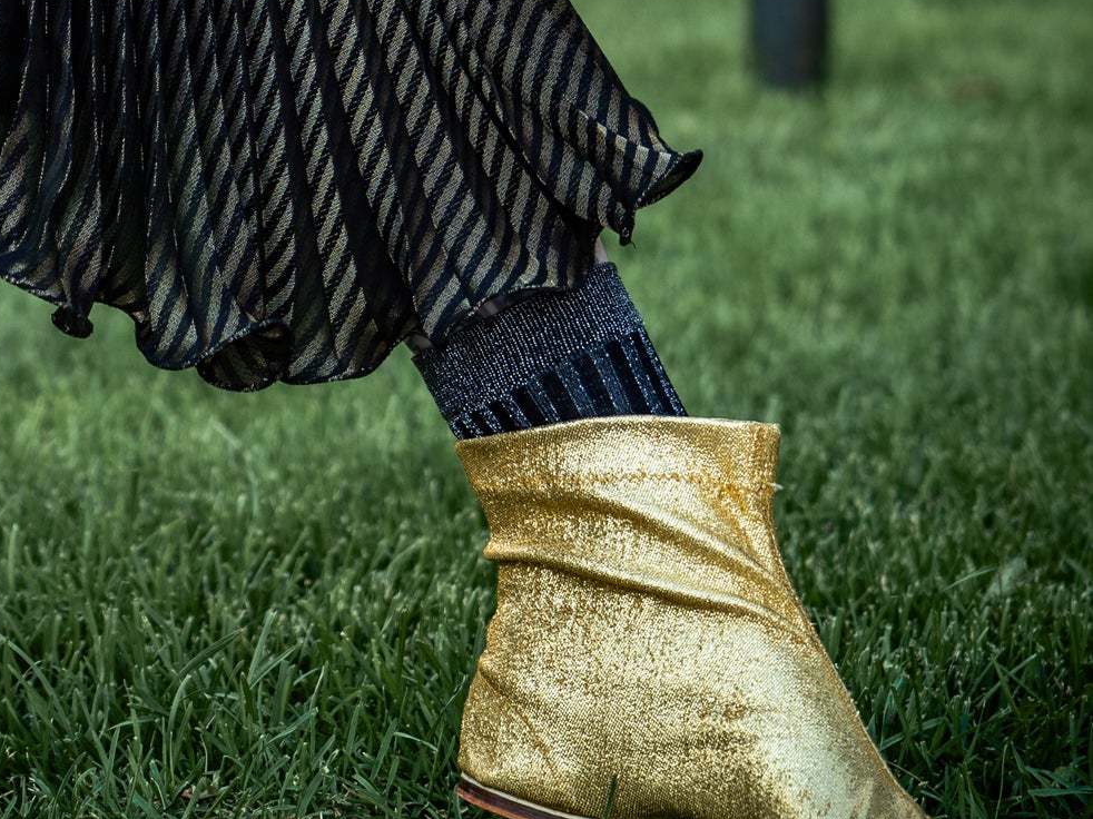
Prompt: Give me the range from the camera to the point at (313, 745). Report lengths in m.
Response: I'd estimate 1.313 meters.

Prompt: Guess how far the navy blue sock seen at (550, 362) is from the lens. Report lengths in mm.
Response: Its depth is about 1228 millimeters.

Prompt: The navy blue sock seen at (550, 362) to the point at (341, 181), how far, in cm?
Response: Close to 11.4 centimeters.

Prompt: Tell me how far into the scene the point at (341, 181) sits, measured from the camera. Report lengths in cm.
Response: Roughly 118.6 centimeters from the viewpoint.

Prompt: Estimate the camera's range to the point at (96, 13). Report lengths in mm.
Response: Its depth is about 1186 millimeters.

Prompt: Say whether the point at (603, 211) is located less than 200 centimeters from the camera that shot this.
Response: Yes

